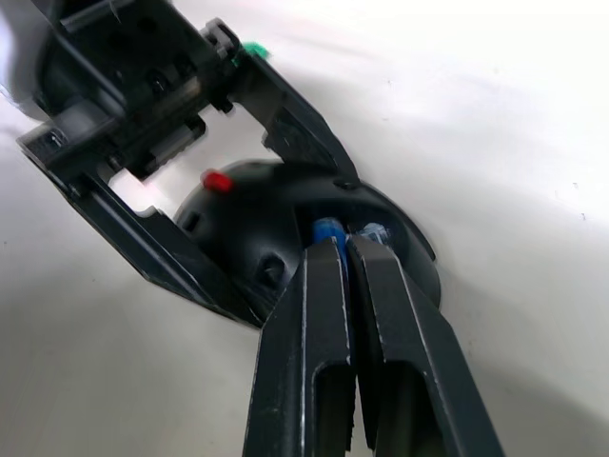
So how far away from us is point <268, 286> in this picture in centimeters? Roughly is fine. Reply in plain English.
The range from the camera to point <268, 286> is 11 cm.
point <161, 49> vs point <236, 68>, which is further away
Reply in plain English.
Comparing point <161, 49> with point <236, 68>, the object at greater depth is point <236, 68>.
What distance is there between point <161, 49> and point <572, 227> in centimeters? Roughly is fine. Reply in plain English.
The straight-line distance between point <161, 49> and point <572, 227> is 16 cm.
Point <190, 265> and point <572, 227>: how much farther off is the second one in centimeters? Roughly is fine. Reply in plain English.
Point <572, 227> is more remote from the camera than point <190, 265> by 3 cm.
Camera-to-point <331, 198> range in centimeters? Roughly is fine. Reply in plain English.
Measured from the camera, point <331, 198> is 13 cm away.
is point <179, 73> further away than 20 cm from cam
(yes/no)
No
